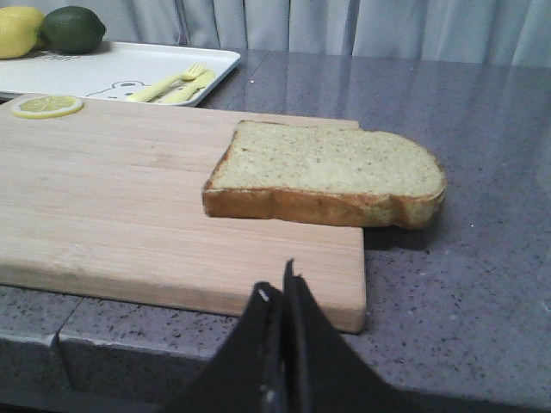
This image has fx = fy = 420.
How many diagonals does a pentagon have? Five
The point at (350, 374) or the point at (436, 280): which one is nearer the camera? point at (350, 374)
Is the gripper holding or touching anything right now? No, it looks empty.
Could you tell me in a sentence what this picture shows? A slice of bread rests partly over the edge of a wooden cutting board on a speckled grey counter, with a dark gripper in the foreground.
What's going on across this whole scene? A wooden board on a grey speckled counter holds a slice of bread and, toward the back left, a lemon slice. Behind it is a white tray with pale yellow utensils, and a yellow fruit and a dark green one sit in the far left corner. The dark tips of a gripper poke in from the bottom of the view.
